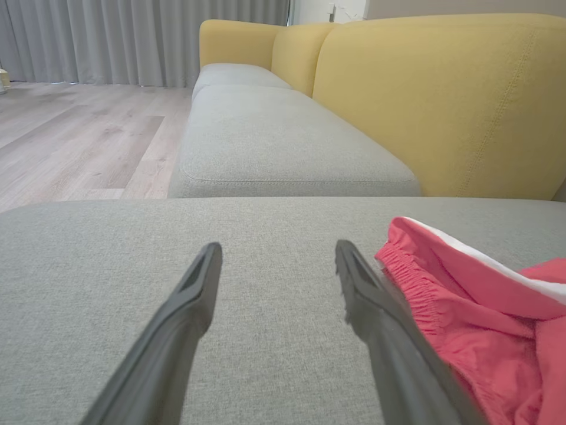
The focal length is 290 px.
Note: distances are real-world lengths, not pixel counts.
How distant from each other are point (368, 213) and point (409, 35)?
0.697 m

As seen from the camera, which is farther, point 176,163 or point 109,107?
point 109,107

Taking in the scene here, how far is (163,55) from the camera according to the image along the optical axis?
321.1 cm

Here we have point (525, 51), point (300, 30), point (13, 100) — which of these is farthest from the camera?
point (13, 100)

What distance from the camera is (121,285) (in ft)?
0.800

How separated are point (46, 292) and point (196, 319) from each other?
0.240m

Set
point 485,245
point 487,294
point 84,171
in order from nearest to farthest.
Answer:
point 487,294 → point 485,245 → point 84,171

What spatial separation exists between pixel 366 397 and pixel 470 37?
750mm

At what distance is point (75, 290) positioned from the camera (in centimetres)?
23.6

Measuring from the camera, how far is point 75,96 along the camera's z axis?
254.8 cm

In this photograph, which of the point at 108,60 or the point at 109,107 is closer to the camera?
the point at 109,107

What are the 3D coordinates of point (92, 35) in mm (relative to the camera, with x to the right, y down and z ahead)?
(-2003, -1867, 2977)

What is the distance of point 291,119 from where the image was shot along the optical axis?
851 mm

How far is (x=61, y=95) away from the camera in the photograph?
257.1 centimetres

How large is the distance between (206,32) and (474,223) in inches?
107.93

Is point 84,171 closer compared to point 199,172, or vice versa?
point 199,172

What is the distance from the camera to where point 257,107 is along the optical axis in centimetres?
95.2

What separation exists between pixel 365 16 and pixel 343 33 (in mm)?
561

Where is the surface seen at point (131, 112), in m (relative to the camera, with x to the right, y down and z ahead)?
(-1.188, -0.784, 2.240)

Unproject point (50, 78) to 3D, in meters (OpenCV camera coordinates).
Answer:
(-2.567, -1.481, 3.082)

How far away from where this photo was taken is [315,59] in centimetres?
152.7

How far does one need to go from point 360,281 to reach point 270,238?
242 mm

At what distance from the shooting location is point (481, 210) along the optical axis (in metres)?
0.449
